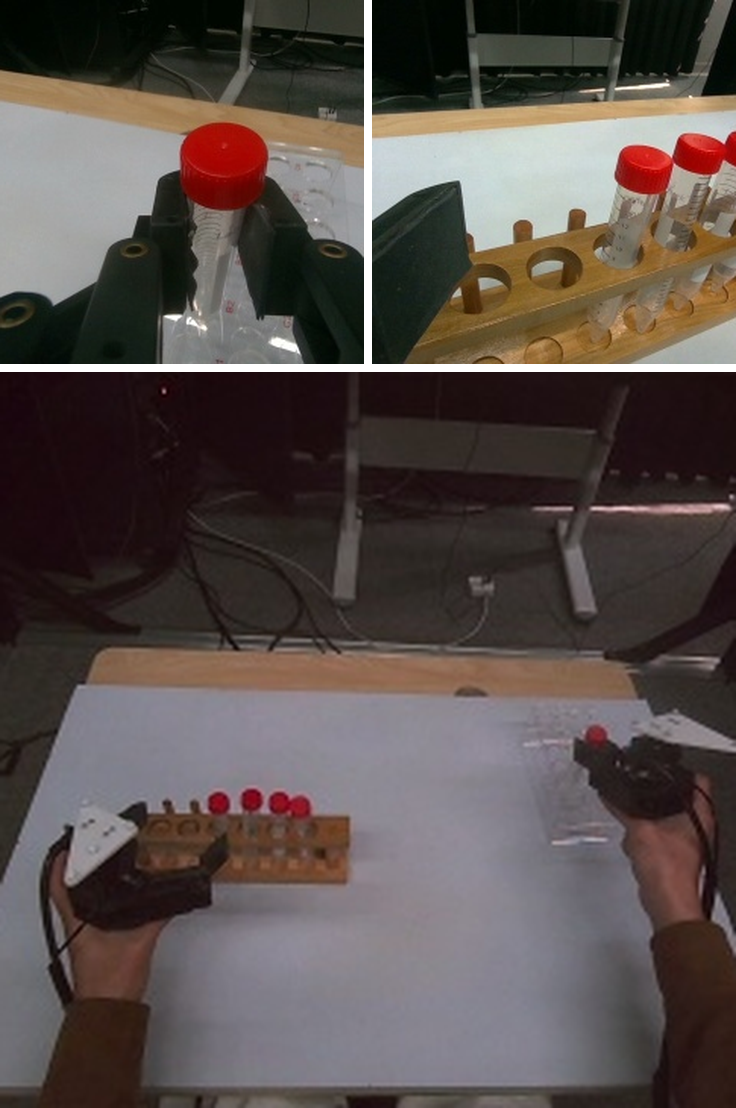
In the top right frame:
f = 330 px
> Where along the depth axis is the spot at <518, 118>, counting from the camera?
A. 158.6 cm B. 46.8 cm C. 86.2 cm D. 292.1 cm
B
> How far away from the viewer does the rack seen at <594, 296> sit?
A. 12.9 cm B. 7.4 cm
A
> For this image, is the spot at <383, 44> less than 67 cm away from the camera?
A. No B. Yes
A
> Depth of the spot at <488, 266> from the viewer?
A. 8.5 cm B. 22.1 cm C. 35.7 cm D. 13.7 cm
D
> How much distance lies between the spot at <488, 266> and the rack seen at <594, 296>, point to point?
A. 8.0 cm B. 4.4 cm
B
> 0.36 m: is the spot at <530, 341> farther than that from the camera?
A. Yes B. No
B
